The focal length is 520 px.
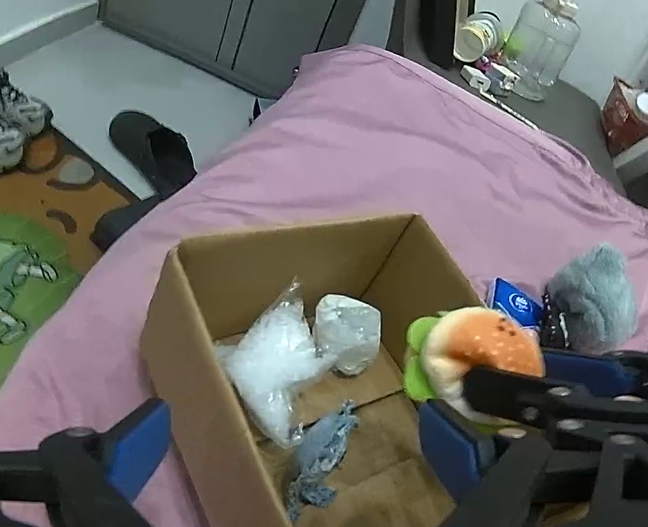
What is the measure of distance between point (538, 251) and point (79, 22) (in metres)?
1.458

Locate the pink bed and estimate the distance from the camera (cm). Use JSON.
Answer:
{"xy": [406, 154], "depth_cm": 51.2}

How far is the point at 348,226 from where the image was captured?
29.2 centimetres

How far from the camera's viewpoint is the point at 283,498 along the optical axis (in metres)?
0.264

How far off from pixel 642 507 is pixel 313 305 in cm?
28.1

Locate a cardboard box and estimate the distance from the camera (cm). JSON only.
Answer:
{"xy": [193, 335], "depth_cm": 21.6}

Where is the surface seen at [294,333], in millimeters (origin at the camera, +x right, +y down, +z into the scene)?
(-16, 39, 284)

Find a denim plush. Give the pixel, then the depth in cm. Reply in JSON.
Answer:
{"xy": [321, 456], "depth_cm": 24.2}

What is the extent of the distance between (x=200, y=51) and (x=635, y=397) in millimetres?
1462

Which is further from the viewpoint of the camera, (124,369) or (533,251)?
(533,251)

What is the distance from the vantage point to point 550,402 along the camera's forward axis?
0.520 feet

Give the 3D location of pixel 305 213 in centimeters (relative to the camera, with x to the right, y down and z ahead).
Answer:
(-1.5, -4.0, 41.2)

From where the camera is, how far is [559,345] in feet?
1.262

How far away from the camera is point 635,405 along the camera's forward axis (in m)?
0.137

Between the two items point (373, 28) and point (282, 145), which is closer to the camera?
point (282, 145)

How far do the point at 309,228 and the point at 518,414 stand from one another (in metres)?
0.150

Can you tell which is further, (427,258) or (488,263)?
(488,263)

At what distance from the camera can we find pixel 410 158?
0.510 meters

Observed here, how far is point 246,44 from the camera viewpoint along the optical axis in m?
1.324

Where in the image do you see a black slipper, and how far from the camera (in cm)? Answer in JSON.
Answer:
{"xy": [158, 152], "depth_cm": 103.5}

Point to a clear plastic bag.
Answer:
[270, 366]

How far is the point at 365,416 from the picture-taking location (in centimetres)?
31.7

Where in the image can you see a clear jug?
[539, 44]
